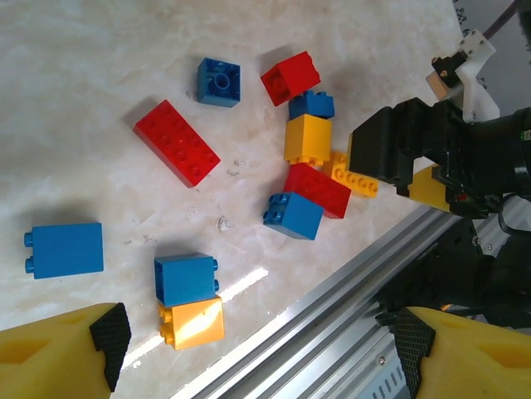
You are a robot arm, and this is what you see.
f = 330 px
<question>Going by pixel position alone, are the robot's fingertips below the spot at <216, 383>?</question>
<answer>no</answer>
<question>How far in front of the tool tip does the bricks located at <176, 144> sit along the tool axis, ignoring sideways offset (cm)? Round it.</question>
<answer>17cm</answer>
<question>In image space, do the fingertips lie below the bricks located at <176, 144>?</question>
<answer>yes</answer>
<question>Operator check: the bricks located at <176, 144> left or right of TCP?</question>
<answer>left</answer>
